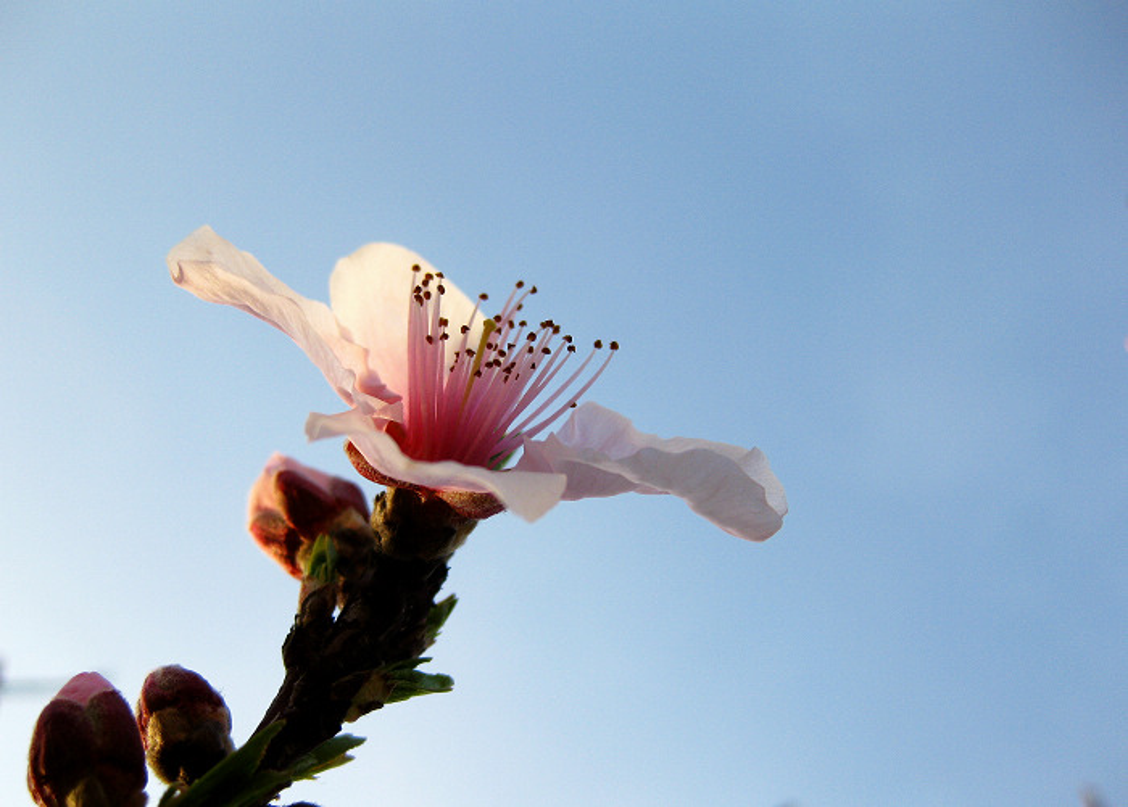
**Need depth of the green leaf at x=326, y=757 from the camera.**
It's about 6.2 cm away.

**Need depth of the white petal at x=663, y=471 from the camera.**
It's about 6.8 cm away.

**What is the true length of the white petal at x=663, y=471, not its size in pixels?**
Looks like 1.7 cm.

